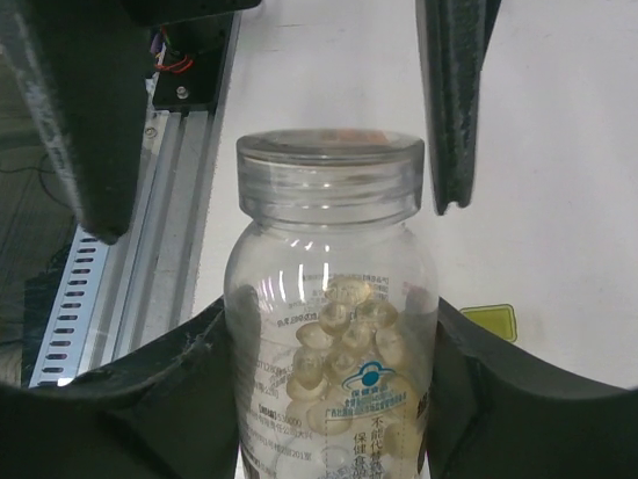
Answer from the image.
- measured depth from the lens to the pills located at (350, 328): 0.086 m
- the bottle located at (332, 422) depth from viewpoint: 0.091 m
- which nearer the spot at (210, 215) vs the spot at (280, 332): the spot at (280, 332)
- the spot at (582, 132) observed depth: 0.421 m
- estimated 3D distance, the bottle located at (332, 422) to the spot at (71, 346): 0.365 m
